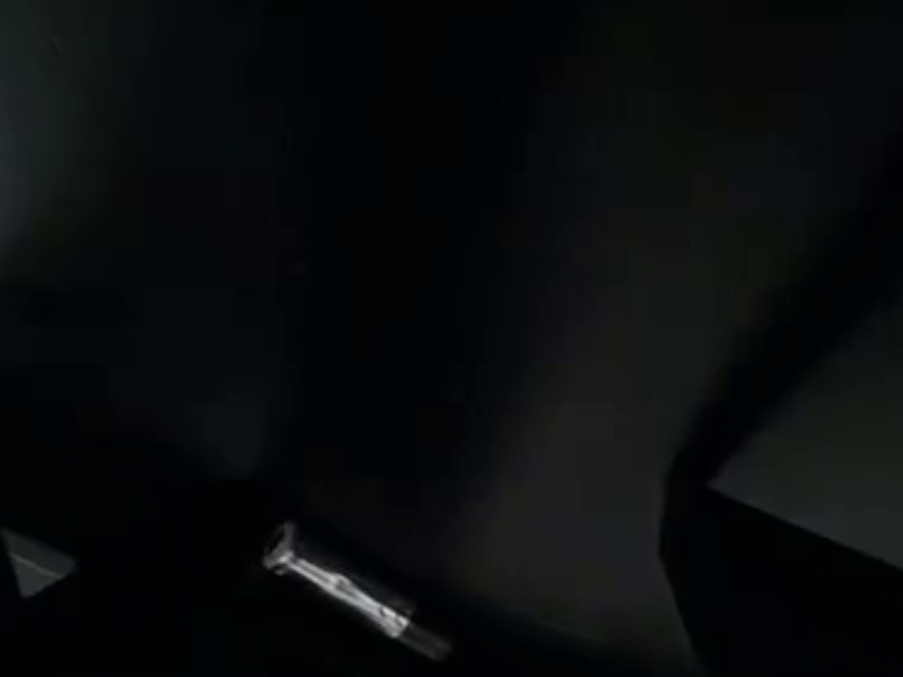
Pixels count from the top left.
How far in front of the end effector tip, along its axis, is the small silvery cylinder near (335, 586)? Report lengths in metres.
0.037
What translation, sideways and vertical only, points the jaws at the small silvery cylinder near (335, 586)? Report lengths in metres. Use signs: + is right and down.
-0.021, 0.037
